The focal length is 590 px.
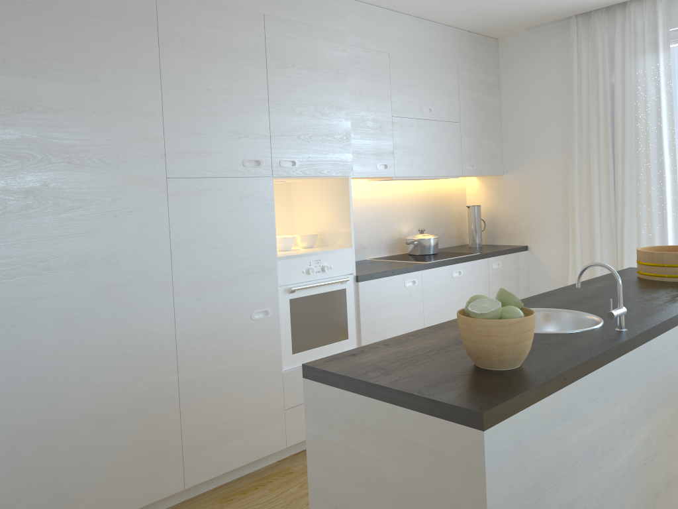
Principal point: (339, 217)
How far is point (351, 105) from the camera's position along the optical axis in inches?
149

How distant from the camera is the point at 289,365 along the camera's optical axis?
3.18m

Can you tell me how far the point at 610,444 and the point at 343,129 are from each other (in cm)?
226

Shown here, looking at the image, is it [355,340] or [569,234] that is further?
[569,234]

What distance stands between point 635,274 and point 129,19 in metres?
2.75

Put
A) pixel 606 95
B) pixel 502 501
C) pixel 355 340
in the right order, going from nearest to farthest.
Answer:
pixel 502 501 < pixel 355 340 < pixel 606 95

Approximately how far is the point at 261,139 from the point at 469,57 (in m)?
2.36

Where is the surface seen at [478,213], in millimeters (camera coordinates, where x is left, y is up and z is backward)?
(-1190, 32, -5001)

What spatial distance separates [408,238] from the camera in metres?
4.54

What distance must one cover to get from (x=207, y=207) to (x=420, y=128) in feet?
6.46

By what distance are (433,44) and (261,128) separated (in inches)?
75.5

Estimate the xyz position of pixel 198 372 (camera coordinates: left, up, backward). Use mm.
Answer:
(669, -734, -2785)

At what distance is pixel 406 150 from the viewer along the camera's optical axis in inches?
163

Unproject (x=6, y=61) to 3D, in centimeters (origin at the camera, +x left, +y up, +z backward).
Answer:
(127, 60, -224)

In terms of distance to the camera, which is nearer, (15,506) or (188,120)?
(15,506)

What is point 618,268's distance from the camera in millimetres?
4235

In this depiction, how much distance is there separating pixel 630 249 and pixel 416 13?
2.27 metres

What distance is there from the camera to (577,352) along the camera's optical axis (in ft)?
5.43

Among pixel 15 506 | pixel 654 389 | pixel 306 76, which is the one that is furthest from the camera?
pixel 306 76

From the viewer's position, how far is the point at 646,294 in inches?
97.1

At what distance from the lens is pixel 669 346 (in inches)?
79.1

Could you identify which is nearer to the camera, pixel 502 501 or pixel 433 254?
pixel 502 501

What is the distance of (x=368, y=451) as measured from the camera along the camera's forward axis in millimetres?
1495
